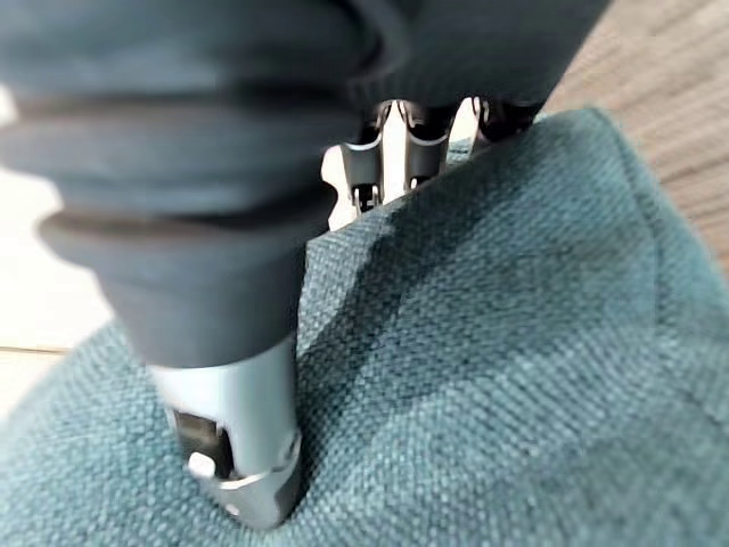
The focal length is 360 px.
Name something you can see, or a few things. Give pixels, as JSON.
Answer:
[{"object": "cushion", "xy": [491, 342]}]

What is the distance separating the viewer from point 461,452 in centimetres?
7.4

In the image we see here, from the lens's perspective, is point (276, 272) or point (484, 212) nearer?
point (276, 272)

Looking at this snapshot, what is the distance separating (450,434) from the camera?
76 mm

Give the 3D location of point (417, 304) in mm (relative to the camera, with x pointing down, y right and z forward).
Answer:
(3, 19, 96)

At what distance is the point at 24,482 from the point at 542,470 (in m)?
0.116

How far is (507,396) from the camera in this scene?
0.259 ft

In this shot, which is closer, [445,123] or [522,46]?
[522,46]

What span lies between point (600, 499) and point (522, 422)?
0.057ft

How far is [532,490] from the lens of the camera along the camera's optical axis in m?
0.068

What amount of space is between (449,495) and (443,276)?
5.2 cm

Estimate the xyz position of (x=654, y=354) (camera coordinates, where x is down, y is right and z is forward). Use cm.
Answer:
(1.3, 6.5, 7.6)

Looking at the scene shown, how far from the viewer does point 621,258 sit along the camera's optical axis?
93mm

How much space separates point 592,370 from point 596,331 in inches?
0.41

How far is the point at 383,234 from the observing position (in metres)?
0.104

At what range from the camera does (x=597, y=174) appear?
0.104 meters

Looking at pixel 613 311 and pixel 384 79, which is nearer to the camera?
pixel 384 79

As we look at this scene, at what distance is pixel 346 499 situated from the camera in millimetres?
76
